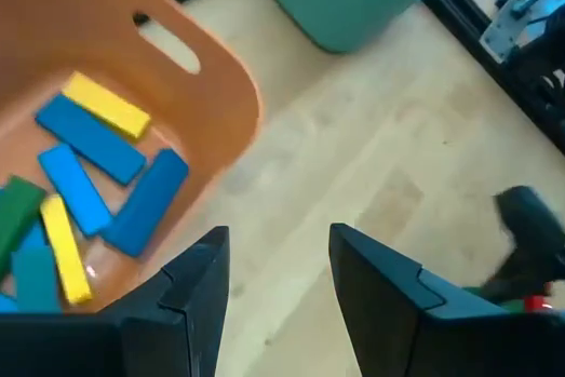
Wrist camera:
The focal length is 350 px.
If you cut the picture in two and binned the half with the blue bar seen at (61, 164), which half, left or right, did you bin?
left

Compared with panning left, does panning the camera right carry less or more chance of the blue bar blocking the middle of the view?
less

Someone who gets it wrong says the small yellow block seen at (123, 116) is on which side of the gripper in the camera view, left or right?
right

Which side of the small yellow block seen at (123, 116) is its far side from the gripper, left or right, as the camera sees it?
left

